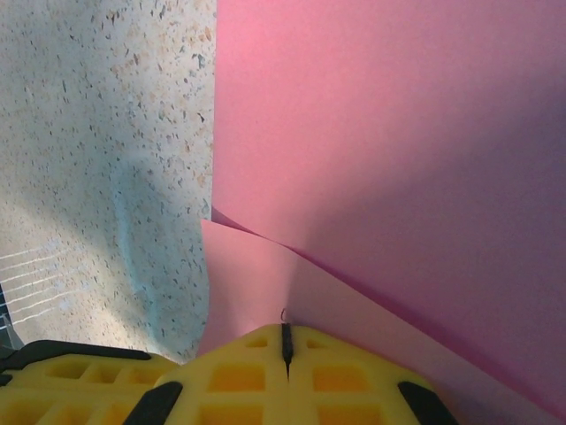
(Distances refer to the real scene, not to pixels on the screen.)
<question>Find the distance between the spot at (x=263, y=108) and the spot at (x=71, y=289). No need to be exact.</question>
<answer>Between the spot at (x=263, y=108) and the spot at (x=71, y=289), the distance is 23cm.</answer>
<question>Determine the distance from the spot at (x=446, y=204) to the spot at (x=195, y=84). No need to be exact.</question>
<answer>Straight-line distance, the spot at (x=446, y=204) to the spot at (x=195, y=84): 8cm.</answer>
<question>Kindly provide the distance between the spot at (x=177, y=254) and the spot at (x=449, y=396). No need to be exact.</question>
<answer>The estimated distance from the spot at (x=449, y=396) to the spot at (x=177, y=254) is 10cm.</answer>
